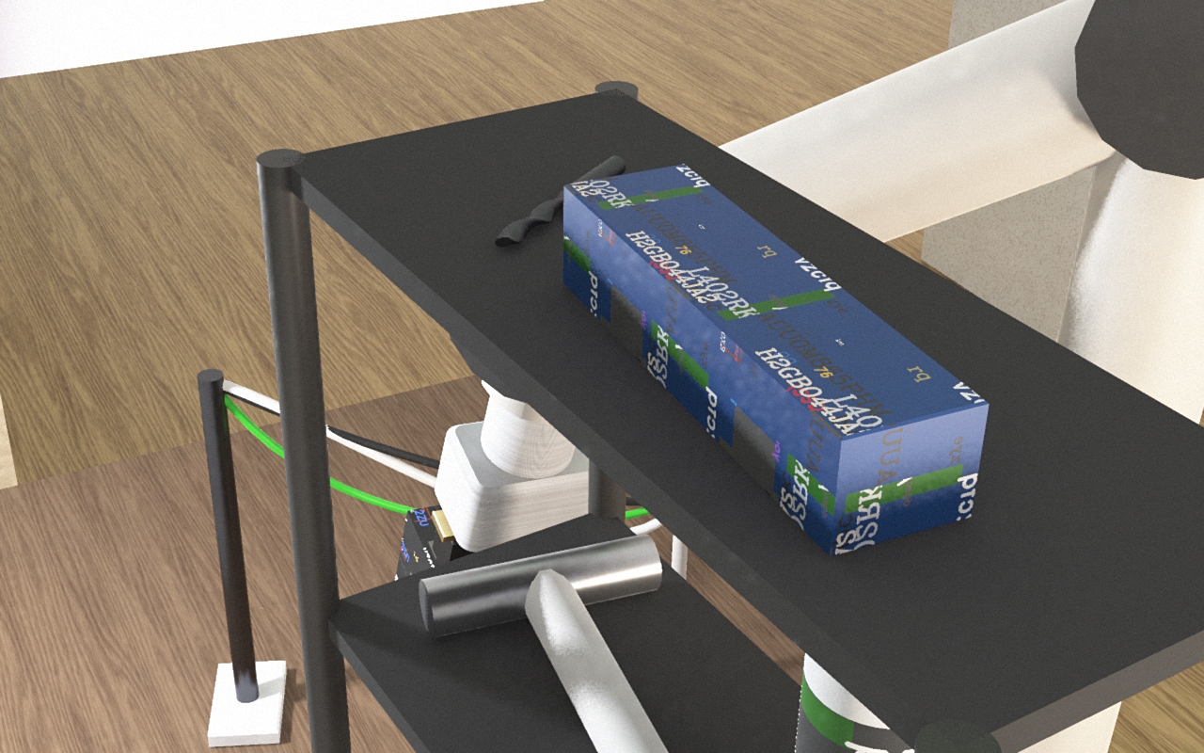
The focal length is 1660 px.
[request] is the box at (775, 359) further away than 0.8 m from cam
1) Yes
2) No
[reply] 2)
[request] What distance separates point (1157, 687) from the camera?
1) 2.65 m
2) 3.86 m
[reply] 1)
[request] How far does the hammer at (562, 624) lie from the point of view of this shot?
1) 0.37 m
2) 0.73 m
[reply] 2)
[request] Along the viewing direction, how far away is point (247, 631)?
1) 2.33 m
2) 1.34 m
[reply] 2)
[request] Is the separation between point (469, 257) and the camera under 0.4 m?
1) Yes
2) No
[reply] 2)
